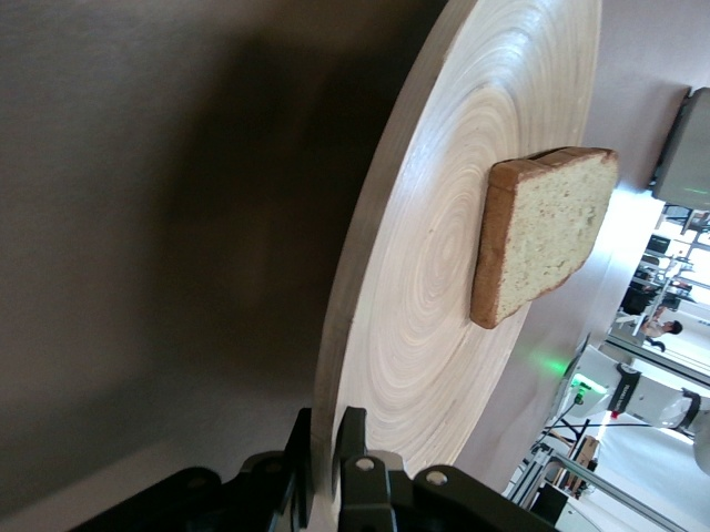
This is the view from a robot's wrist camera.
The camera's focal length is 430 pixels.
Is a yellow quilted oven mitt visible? No
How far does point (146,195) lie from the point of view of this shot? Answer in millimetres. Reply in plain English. The depth of point (146,195) is 127 mm.
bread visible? Yes
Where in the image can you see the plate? (423,334)
